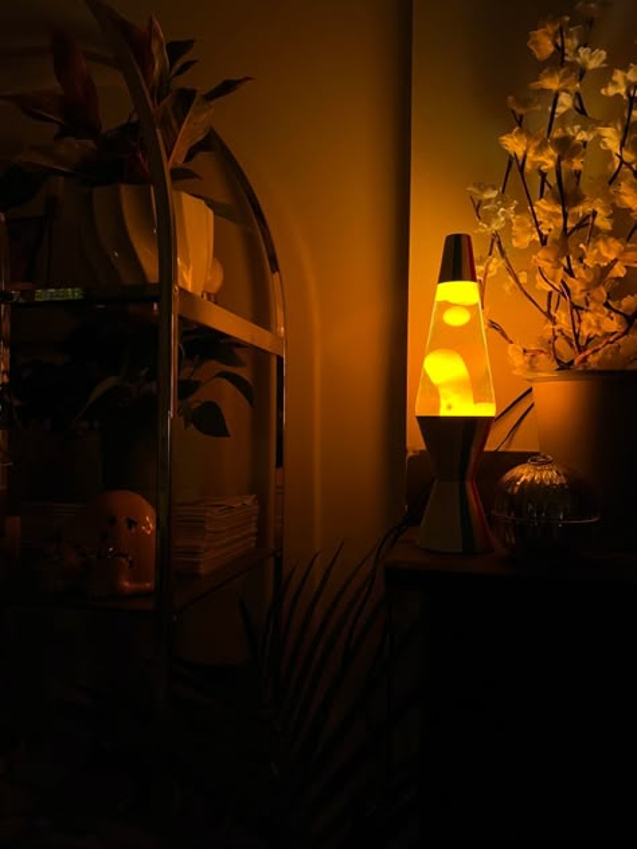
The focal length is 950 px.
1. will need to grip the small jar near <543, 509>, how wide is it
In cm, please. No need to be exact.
~11 centimeters
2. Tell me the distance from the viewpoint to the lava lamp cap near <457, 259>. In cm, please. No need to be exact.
~112 centimeters
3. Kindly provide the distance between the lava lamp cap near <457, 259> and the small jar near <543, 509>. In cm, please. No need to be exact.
~31 centimeters
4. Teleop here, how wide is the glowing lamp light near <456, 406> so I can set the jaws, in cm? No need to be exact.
~9 centimeters
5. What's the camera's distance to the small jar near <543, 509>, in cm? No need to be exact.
~101 centimeters
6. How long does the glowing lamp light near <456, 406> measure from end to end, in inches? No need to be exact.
~15 inches
